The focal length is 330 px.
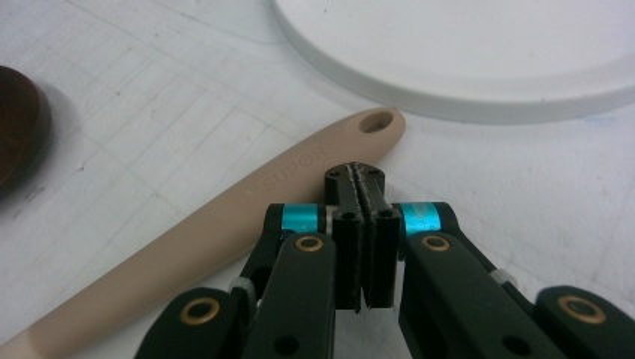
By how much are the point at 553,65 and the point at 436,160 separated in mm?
53

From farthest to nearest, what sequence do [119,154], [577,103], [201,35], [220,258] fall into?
[201,35] → [119,154] → [577,103] → [220,258]

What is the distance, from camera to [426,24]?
13.2cm

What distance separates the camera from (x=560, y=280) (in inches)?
3.73

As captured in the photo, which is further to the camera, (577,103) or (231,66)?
(231,66)

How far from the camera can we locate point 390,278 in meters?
0.074

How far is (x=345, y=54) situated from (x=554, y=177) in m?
0.088

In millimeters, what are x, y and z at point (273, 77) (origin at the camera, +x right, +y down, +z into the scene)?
(-20, -46, 146)

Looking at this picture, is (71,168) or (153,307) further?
(71,168)

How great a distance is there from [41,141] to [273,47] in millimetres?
106

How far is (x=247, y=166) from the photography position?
0.415 ft

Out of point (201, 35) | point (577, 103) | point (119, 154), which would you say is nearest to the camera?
point (577, 103)

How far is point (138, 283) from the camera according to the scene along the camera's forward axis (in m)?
0.087

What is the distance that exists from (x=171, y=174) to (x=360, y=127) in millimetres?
79

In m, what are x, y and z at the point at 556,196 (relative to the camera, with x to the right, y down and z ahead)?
(0.078, 0.006, 0.106)

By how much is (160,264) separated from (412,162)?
0.087 metres

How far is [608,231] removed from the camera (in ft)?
0.325

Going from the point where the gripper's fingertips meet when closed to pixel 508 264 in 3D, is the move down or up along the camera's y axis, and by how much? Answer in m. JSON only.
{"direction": "down", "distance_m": 0.020}

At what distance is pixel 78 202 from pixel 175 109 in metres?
0.054

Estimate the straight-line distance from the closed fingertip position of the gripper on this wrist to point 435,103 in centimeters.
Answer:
4.9

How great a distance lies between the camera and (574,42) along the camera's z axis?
117mm

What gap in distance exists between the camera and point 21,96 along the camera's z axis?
5.63 inches

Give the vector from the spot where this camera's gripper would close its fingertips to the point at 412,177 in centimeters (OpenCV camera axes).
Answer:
(2.5, -0.7, 0.3)

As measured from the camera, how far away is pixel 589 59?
4.45 inches

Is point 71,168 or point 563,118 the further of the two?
point 71,168

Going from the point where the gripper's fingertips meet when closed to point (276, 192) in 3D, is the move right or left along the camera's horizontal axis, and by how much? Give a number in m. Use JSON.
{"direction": "left", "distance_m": 0.020}

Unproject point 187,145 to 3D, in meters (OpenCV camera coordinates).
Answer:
(-0.054, -0.014, 0.135)
